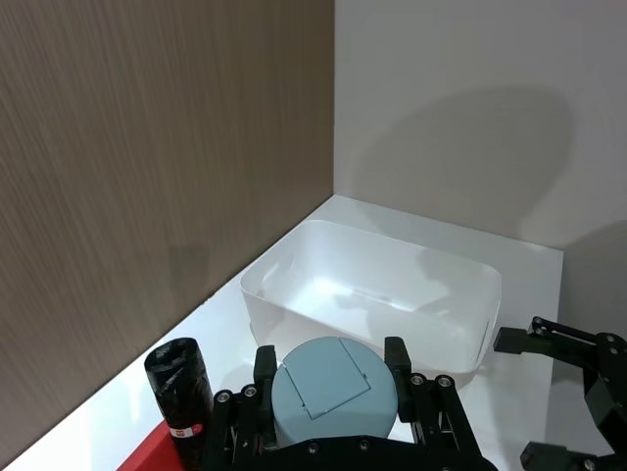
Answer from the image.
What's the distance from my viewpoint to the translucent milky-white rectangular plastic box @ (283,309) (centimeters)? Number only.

45.1

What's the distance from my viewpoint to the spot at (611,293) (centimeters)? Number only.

72.7

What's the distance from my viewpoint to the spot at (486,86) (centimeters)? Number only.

67.3

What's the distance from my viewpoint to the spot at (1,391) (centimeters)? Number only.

39.4

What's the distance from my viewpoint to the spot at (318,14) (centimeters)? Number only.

69.9

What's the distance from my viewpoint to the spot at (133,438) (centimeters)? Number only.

44.7

